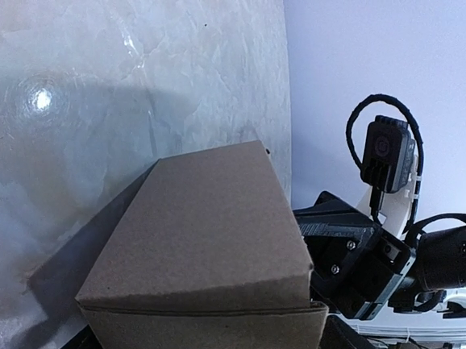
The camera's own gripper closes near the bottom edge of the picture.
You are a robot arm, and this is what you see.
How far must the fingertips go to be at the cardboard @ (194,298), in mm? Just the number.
39
